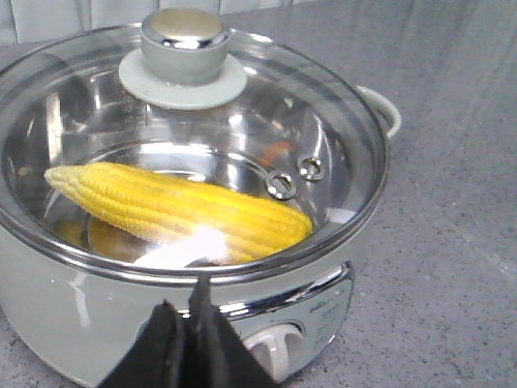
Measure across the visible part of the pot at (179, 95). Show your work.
Real span ≈ 20.6 cm
Opposite edges: (60, 371), (230, 31)
Span in pixels = √((230 - 60)² + (371 - 31)²) = 380 px
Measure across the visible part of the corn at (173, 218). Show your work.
Real span ≈ 4.1 cm
Opposite edges: (167, 242), (184, 179)
Span in pixels = √((184 - 167)² + (242 - 179)²) = 65 px
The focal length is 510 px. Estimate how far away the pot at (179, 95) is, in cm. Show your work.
Distance = focal length × real span / span in pixels = 510 × 20.6 / 380 = 27.6 cm
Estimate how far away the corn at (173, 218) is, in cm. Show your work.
Distance = focal length × real span / span in pixels = 510 × 4.1 / 65 = 32.2 cm
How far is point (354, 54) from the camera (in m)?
0.662
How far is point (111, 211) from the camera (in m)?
0.324
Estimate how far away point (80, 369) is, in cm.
27.7
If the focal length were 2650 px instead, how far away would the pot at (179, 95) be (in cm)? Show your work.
Distance = focal length × real span / span in pixels = 2650 × 20.6 / 380 = 143.7 cm
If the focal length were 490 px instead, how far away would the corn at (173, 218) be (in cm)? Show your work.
Distance = focal length × real span / span in pixels = 490 × 4.1 / 65 = 30.9 cm
